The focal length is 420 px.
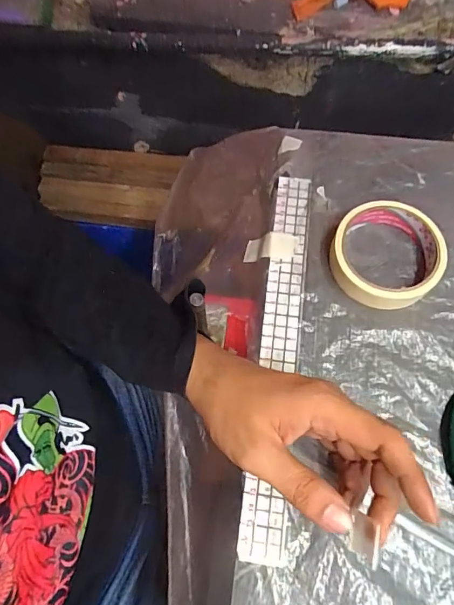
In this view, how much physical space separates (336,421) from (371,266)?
179 mm

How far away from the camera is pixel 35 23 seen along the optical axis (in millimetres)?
736

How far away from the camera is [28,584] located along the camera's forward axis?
325 mm

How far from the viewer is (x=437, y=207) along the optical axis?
1.288 feet

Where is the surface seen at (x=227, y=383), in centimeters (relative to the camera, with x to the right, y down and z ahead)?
(0.1, 5.1, 26.6)

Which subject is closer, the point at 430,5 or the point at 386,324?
the point at 386,324

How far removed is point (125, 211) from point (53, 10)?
1.197 feet

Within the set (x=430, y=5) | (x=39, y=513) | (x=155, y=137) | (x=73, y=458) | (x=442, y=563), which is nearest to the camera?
(x=442, y=563)

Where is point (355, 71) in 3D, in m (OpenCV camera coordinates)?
(0.211, -0.380, 0.692)

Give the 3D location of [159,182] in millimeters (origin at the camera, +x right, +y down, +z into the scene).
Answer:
(-145, -260, 910)

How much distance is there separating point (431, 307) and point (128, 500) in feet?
1.293

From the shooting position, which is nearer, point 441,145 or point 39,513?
point 39,513

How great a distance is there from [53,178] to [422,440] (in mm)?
909

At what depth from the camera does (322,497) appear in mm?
234

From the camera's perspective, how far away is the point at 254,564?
28.5 centimetres

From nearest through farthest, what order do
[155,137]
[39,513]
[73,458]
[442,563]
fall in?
[442,563] < [39,513] < [73,458] < [155,137]

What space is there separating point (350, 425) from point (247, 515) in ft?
0.378

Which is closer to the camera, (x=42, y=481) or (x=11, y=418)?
(x=11, y=418)

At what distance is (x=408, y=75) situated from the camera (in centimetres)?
68.1

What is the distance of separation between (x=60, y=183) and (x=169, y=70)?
363 millimetres

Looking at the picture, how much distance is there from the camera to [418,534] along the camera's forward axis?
0.290 meters

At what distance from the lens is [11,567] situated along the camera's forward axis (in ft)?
1.034

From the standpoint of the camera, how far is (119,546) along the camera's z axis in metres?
0.471
